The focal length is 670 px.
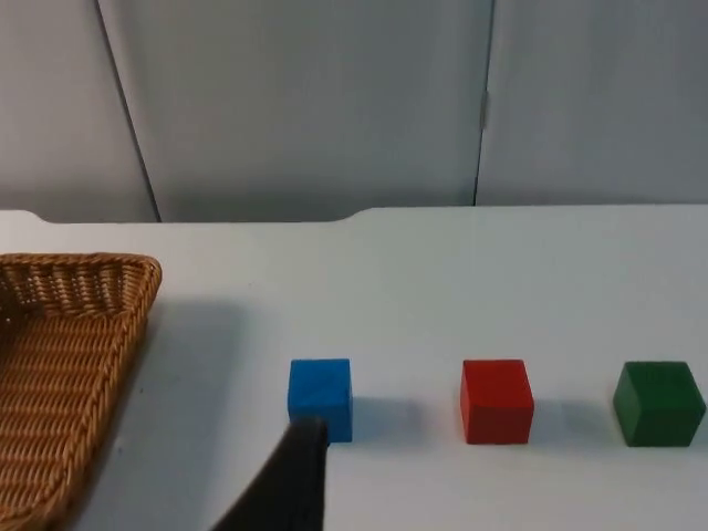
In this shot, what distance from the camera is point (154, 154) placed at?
30.76 inches

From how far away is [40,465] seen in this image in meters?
0.508

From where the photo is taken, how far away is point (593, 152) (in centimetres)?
74.6

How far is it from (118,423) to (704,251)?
1.936ft

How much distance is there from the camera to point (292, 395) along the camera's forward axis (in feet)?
1.671

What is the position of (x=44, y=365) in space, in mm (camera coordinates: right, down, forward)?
(-266, 69, 588)

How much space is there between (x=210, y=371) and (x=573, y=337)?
32.6 centimetres

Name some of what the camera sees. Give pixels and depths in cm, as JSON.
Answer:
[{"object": "blue cube", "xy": [319, 397], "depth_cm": 50.6}, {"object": "basket", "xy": [76, 262], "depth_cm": 61.3}, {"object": "green cube", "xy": [659, 402], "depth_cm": 49.5}, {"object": "red cube", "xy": [496, 399], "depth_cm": 49.9}]

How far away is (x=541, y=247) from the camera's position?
0.717m

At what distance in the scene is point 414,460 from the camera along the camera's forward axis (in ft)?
1.698

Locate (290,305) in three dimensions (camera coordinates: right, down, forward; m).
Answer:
(-0.061, 0.020, 0.656)

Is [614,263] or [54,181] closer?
[614,263]

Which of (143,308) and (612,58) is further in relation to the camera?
(612,58)

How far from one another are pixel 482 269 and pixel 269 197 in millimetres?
279

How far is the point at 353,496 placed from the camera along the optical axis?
49.6 cm

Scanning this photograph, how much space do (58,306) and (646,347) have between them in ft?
1.760

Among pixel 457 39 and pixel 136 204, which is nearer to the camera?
pixel 457 39

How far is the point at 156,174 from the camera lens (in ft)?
2.627
